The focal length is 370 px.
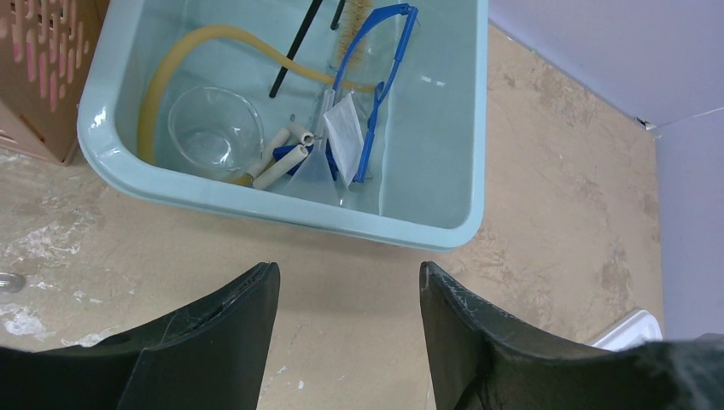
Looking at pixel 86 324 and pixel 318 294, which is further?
pixel 318 294

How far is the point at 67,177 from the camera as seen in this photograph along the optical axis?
0.818ft

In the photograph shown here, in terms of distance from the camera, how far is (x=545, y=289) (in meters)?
0.474

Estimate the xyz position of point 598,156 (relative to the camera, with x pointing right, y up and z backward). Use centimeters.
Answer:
(37.2, 8.4, -58.7)

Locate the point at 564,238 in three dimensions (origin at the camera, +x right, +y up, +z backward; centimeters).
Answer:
(27.6, -4.2, -51.1)

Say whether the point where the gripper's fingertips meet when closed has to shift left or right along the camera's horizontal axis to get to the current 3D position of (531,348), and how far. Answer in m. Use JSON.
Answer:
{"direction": "right", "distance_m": 0.037}

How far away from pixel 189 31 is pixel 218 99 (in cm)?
5.8

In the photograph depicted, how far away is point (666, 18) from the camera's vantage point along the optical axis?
483mm

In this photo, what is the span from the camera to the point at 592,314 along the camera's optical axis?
51.7 cm

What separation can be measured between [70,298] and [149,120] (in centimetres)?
14.2

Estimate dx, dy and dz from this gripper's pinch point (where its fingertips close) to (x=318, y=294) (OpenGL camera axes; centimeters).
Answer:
(-3.6, -5.1, -17.7)

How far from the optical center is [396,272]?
368mm

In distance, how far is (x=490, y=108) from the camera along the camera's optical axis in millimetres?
476

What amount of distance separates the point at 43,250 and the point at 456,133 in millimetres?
287

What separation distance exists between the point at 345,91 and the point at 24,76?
217 mm

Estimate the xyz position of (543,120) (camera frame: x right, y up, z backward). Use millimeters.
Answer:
(255, 128, -529)

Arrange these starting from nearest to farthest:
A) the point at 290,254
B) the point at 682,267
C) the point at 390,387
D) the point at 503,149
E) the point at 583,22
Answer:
the point at 290,254 < the point at 390,387 < the point at 503,149 < the point at 583,22 < the point at 682,267

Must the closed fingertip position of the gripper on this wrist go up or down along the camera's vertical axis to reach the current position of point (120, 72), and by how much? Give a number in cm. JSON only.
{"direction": "up", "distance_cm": 8.0}

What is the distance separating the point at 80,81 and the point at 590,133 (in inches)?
25.53

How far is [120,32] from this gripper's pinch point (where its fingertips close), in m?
0.136

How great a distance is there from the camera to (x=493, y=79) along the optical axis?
0.487 metres

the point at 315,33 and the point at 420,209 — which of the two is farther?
the point at 315,33

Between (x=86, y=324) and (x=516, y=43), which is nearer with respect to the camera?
(x=86, y=324)

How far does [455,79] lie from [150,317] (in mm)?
281

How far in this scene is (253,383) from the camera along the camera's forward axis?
11.4cm

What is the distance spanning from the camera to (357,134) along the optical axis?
31.8 cm

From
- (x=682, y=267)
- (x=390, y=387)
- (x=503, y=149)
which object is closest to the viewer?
(x=390, y=387)
